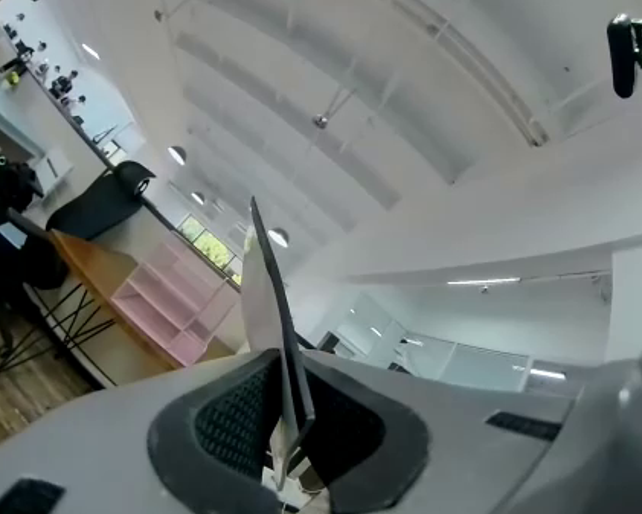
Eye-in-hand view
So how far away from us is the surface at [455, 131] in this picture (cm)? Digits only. 226.7
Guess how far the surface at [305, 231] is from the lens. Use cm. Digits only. 621.0
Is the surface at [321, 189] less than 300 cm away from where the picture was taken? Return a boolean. False
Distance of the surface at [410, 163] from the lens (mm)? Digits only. 2967
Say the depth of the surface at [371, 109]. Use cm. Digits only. 251.0
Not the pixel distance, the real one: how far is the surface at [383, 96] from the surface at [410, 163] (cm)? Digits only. 97.8
